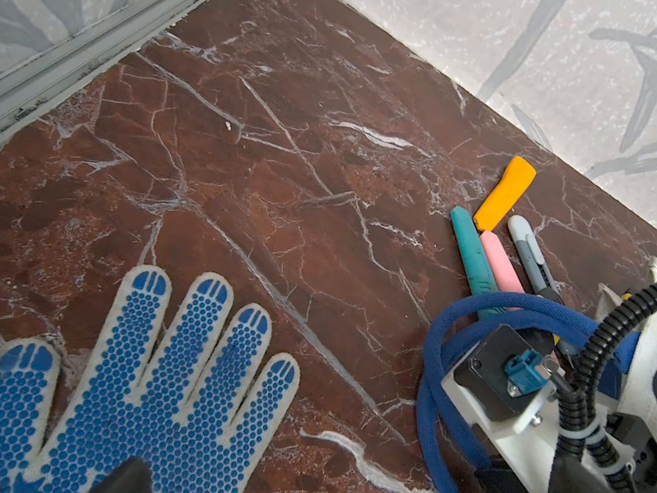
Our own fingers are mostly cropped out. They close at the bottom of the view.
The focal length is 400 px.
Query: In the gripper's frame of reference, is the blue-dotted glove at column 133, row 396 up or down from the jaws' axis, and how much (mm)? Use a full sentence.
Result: The gripper's vertical error to the blue-dotted glove at column 133, row 396, expressed in its own frame, is 77 mm down.
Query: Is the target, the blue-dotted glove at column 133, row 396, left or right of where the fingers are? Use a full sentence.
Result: Measured against the claw, the blue-dotted glove at column 133, row 396 lies left.
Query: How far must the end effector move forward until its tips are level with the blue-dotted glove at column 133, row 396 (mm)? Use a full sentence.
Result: Only counting the approach direction, the blue-dotted glove at column 133, row 396 is forward of the fingertip plane by 103 mm.
